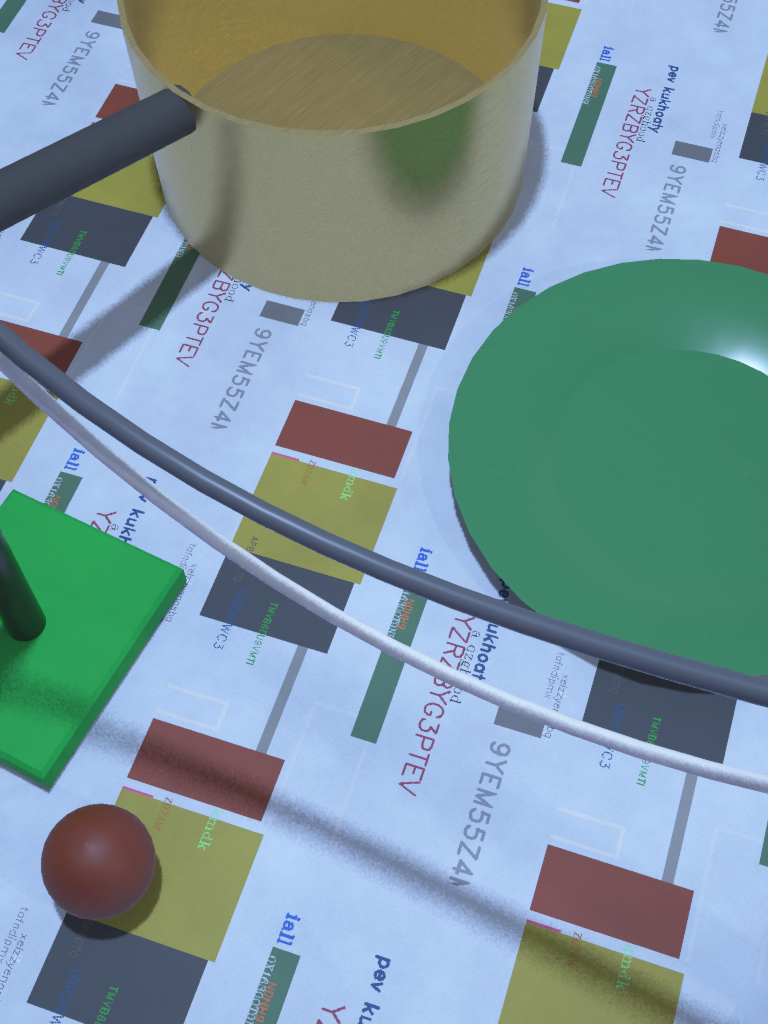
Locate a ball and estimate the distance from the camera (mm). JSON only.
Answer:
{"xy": [98, 861], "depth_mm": 499}

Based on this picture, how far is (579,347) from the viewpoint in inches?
25.77

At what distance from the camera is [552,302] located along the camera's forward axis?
662 mm

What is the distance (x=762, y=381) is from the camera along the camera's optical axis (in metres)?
0.650

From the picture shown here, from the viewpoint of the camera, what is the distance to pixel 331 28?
30.36 inches

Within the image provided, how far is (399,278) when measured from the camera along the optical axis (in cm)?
67.3

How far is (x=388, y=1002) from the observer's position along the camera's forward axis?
513 mm

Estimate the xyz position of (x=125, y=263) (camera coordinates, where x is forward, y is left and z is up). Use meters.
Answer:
(0.696, 0.132, 0.127)

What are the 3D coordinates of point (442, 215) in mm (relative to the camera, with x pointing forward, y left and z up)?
(646, -28, 140)

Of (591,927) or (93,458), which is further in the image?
(93,458)

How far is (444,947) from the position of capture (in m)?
0.522

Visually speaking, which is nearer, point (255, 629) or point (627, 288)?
point (255, 629)

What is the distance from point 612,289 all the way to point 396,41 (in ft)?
0.706

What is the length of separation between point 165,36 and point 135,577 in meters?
0.294

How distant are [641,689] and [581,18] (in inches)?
16.35

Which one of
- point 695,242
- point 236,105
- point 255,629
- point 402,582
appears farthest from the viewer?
point 236,105

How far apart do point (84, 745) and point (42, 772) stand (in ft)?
0.082

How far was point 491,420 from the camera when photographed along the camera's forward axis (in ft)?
2.068
